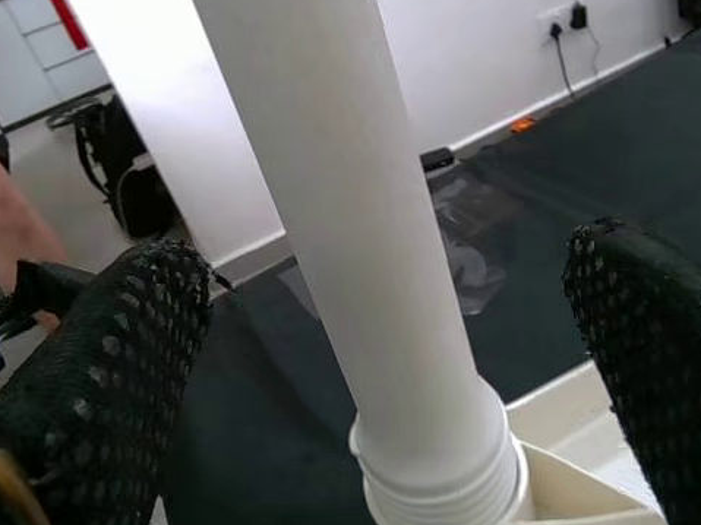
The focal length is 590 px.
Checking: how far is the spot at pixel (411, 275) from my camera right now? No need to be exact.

16 centimeters

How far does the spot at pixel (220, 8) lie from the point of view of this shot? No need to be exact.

13 centimeters

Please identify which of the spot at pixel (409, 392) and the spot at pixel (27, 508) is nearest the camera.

the spot at pixel (27, 508)

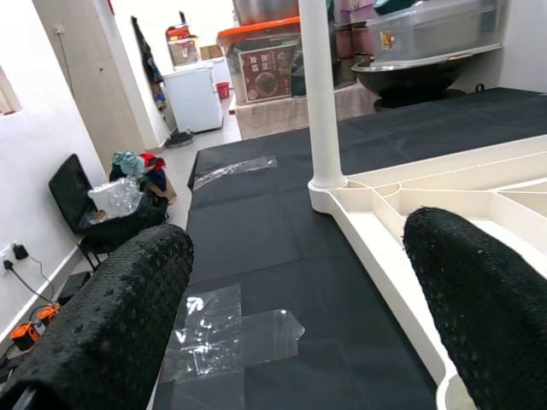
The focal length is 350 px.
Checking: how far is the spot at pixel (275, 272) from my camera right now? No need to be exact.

36 centimeters

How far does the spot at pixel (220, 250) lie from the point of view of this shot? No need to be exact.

42 centimeters

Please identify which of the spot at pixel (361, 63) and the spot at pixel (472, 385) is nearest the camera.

the spot at pixel (472, 385)

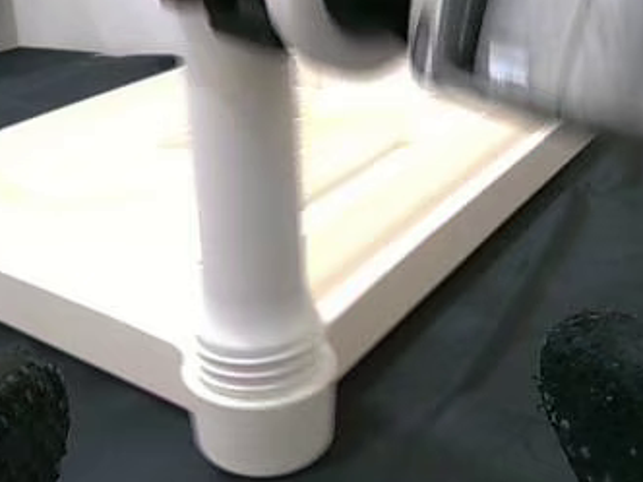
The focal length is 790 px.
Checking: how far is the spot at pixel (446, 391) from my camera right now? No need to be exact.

31 centimeters

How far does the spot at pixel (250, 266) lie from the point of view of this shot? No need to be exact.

25 centimeters

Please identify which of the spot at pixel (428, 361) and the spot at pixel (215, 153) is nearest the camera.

the spot at pixel (215, 153)

